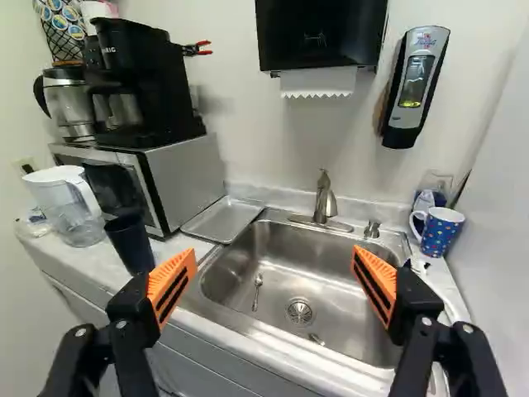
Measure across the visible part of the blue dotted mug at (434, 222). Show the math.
Real size ≈ 15.0 cm
Edge pixels: (420, 251), (443, 206)
Size in the image = √((443 - 420)² + (251 - 206)²) = 51 px
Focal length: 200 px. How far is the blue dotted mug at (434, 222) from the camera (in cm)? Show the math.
Depth = focal length · real size / size in the image = 200 · 15.0 / 51 = 58.8 cm
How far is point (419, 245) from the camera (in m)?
0.657
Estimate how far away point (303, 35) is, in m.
0.434
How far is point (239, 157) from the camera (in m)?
0.890
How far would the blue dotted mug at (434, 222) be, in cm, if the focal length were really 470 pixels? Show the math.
Depth = focal length · real size / size in the image = 470 · 15.0 / 51 = 138.2 cm
